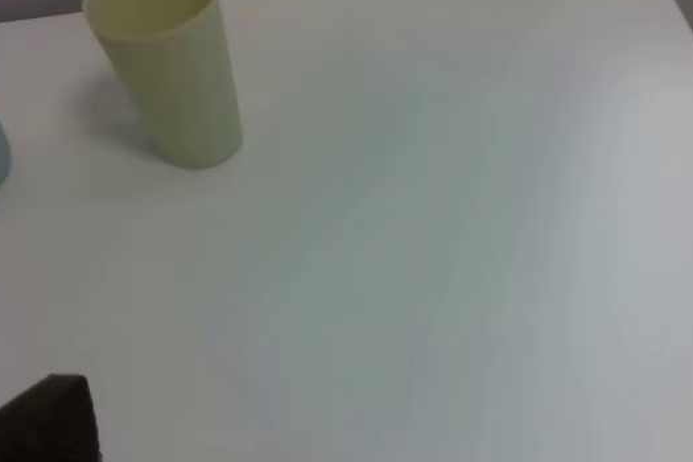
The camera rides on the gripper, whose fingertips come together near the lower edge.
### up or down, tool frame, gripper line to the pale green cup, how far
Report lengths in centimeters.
1.0 up

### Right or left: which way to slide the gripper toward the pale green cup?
left

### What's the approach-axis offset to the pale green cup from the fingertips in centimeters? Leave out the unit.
41.8

